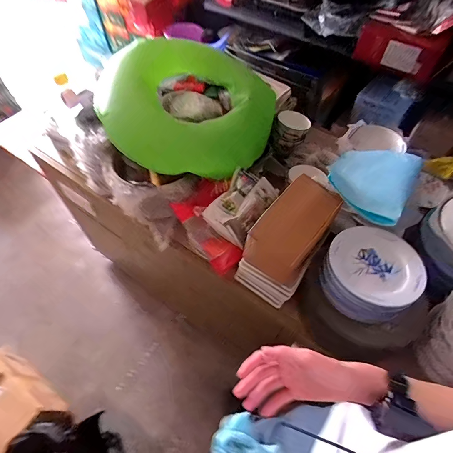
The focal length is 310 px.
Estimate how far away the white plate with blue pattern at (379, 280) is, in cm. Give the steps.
Edges: (331, 266), (424, 266)
Physical size ≈ 20.2 cm
Size in the image = 424 − 331 = 93 px
Depth = focal length × physical size ÷ size in the image = 310 × 20.2 ÷ 93 = 67.3 cm
